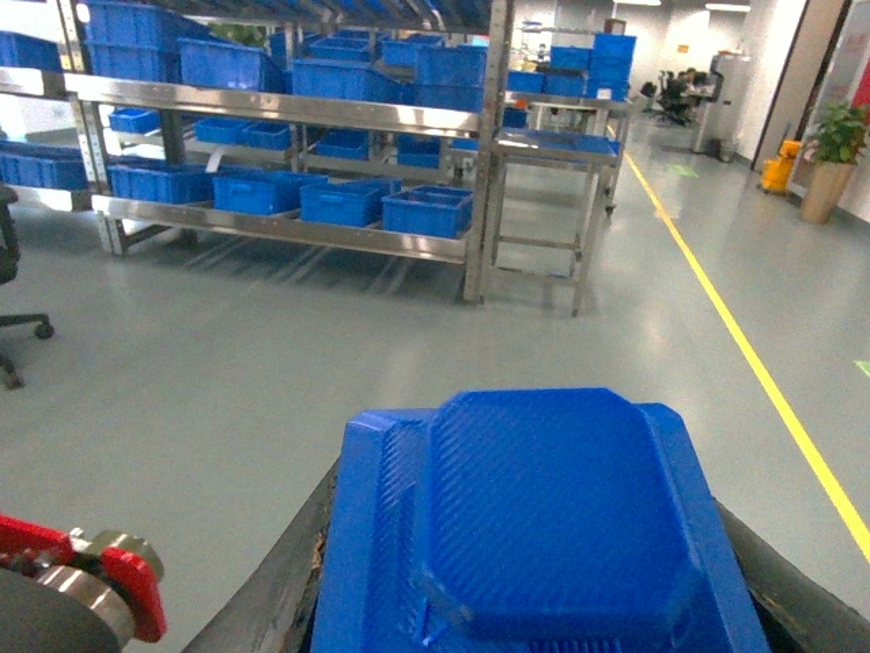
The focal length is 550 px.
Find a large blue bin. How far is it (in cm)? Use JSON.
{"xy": [509, 520], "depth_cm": 6.4}
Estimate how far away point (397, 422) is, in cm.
7.9
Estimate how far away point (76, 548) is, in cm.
42.2
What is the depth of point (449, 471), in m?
0.067
